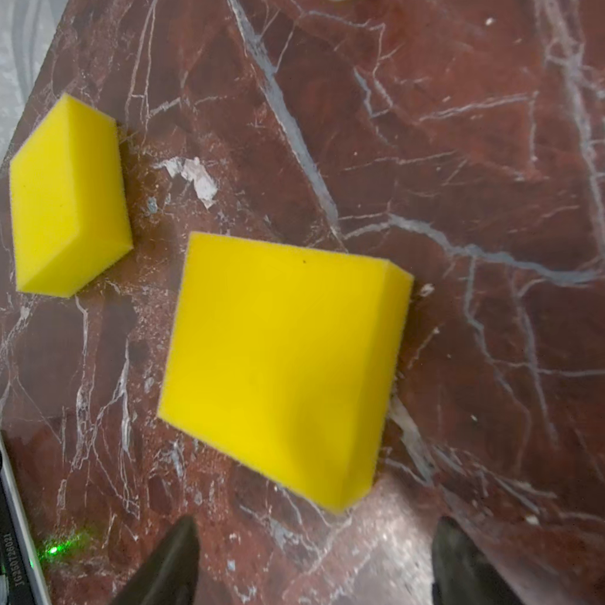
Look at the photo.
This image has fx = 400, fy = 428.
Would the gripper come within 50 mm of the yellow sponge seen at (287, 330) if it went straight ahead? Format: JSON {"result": true}
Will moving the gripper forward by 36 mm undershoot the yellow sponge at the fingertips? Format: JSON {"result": true}
